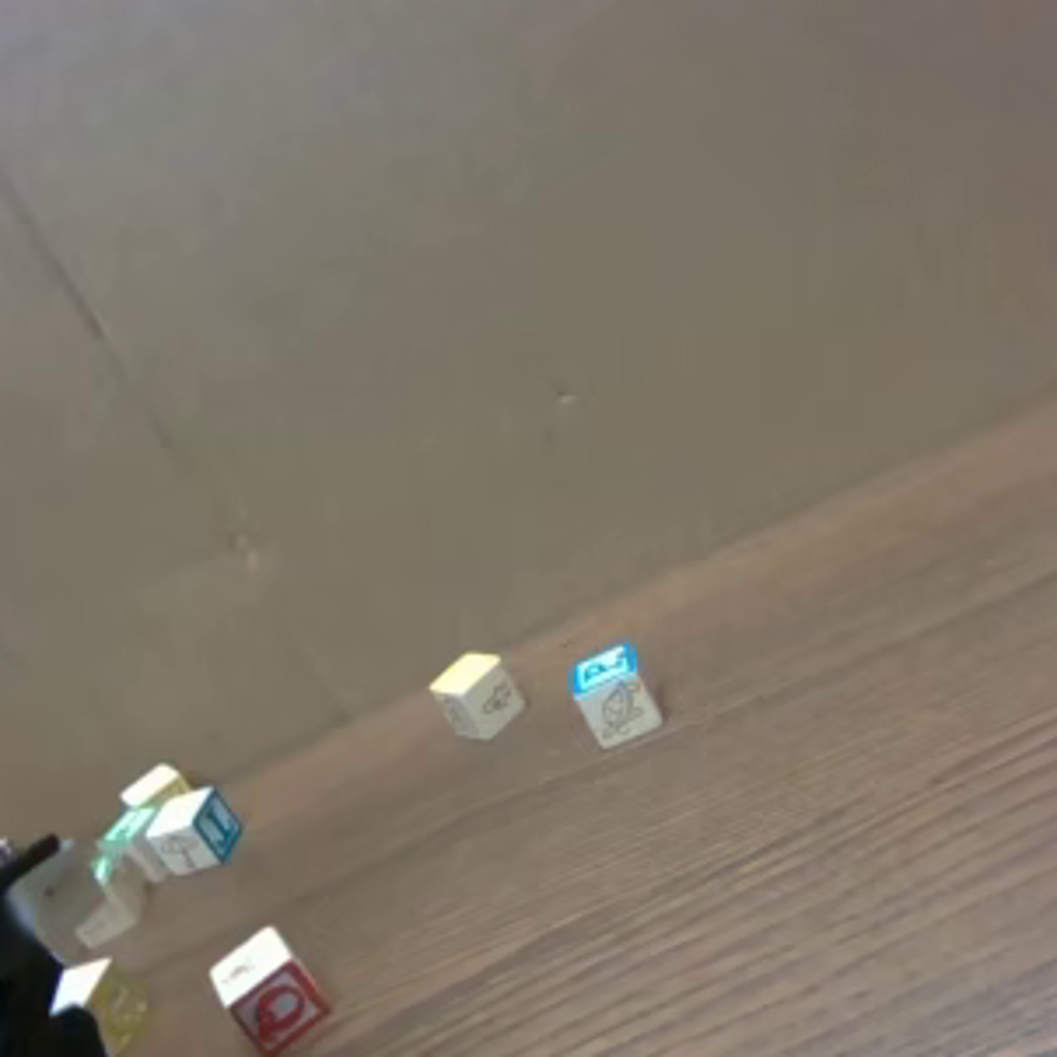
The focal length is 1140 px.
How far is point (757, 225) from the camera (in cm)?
56.4
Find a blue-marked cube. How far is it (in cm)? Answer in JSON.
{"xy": [194, 838], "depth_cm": 57.2}
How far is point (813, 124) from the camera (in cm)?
54.6
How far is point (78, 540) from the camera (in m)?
0.62
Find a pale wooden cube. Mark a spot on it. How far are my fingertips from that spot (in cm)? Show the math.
Where the fingertips would meet: pixel (527, 1042), depth ≈ 9.5 cm
Pale wooden cube: pixel (614, 698), depth ≈ 49.4 cm
Ahead = object depth - fingertip depth = 49.4 - 9.5 = 39.9 cm
Right of the fingertips ≈ 3.7 cm
Down from the fingertips ≈ -0.3 cm
Straight-line distance = √(ahead² + right² + down²) = √(39.9² + 3.7² + (-0.3)²) = 40.1 cm
